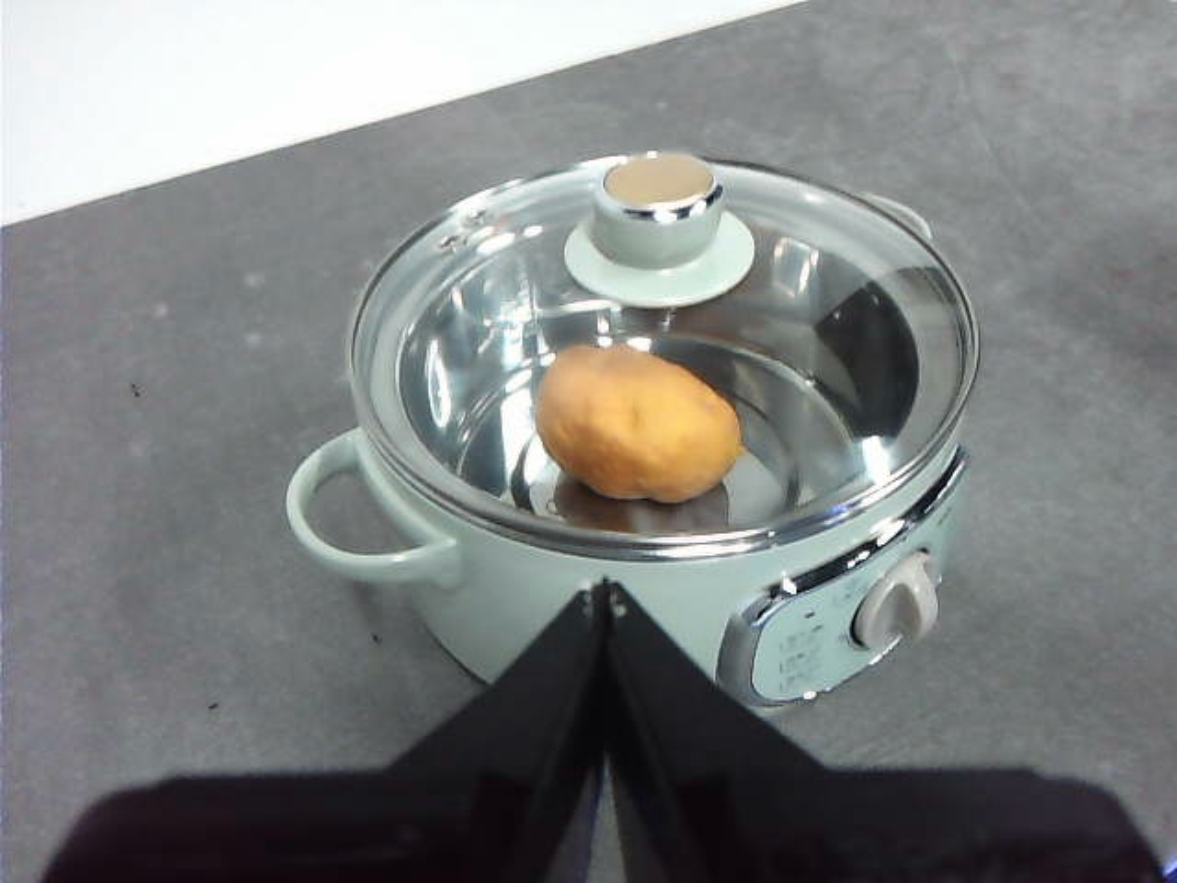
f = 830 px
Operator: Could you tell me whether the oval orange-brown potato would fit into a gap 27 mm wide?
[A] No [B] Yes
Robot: [A]
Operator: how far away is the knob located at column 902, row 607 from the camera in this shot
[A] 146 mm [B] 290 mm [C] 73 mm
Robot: [B]
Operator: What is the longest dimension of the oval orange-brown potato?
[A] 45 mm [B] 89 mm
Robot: [B]
